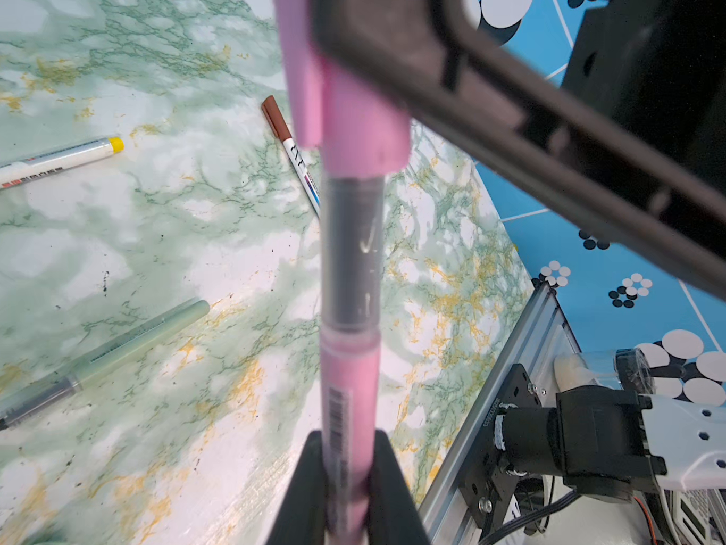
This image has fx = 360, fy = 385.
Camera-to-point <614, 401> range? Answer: ~36.5 centimetres
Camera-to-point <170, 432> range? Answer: ~21.5 centimetres
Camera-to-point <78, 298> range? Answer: ~19.7 centimetres
